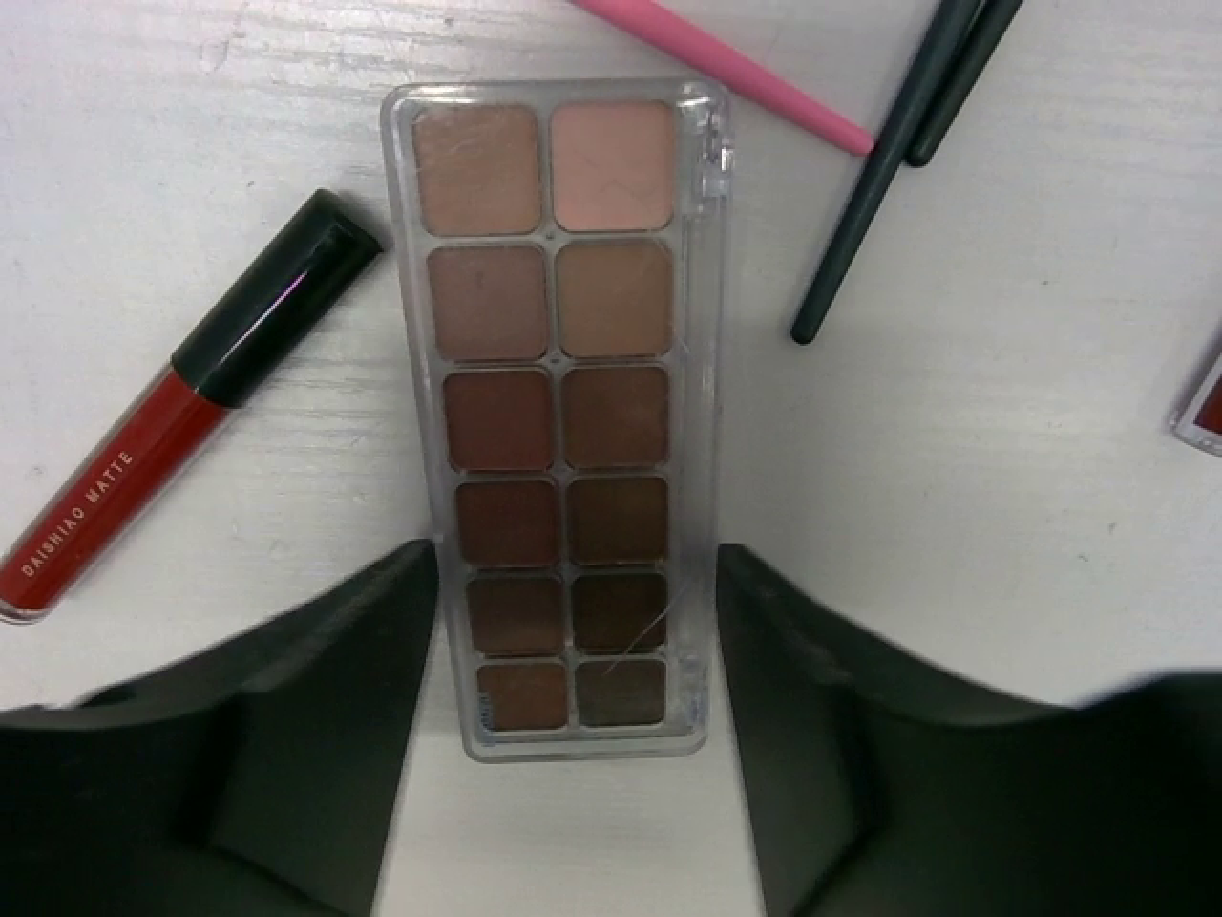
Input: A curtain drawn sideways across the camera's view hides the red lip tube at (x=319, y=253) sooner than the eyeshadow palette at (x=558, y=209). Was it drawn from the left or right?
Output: left
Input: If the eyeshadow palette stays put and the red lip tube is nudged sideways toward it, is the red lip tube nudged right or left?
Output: right
